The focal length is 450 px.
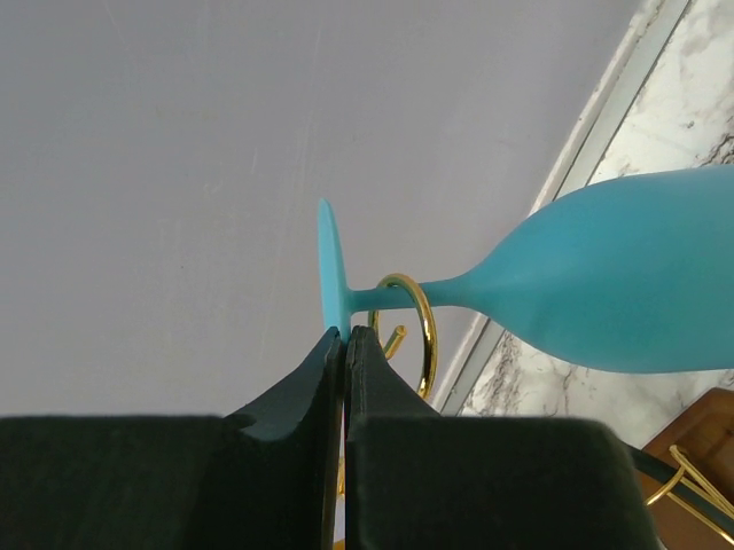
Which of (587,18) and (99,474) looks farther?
(587,18)

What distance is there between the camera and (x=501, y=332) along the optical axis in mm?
475

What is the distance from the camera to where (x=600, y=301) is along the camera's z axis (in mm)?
149

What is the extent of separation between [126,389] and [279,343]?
12.9 cm

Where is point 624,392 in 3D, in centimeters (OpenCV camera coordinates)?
(20.1, 8.8, 35.4)

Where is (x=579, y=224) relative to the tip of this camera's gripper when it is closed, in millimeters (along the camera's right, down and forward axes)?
(79, -38, 5)

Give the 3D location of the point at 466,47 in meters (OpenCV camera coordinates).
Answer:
(0.065, -0.159, 0.304)

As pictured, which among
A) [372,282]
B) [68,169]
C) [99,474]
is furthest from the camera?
[372,282]

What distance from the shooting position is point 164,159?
0.271m

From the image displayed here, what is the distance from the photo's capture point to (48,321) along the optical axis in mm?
303

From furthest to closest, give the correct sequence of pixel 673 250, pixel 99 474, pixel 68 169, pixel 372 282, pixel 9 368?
1. pixel 372 282
2. pixel 9 368
3. pixel 68 169
4. pixel 673 250
5. pixel 99 474

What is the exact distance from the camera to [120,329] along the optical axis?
1.084 feet

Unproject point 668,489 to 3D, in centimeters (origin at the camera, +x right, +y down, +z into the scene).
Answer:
(18.8, 13.2, 28.1)

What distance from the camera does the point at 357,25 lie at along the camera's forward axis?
26.7cm

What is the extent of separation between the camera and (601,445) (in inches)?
1.28

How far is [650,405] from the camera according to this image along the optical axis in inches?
13.22

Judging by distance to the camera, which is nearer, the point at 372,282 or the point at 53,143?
the point at 53,143

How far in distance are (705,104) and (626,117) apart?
0.054 m

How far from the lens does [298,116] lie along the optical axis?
288 mm

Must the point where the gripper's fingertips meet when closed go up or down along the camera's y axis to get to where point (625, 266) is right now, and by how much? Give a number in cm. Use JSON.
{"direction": "up", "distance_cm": 2.3}

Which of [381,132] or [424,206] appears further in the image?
[424,206]

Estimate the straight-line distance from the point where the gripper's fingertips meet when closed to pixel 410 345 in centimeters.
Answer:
34.5

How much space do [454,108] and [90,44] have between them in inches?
9.03

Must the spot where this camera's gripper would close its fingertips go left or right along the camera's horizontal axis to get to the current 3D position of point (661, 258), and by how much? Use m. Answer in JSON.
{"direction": "right", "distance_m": 0.101}

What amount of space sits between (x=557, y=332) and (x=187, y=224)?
24.5 centimetres

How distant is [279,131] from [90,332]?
0.199m

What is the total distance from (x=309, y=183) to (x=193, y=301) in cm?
12.7
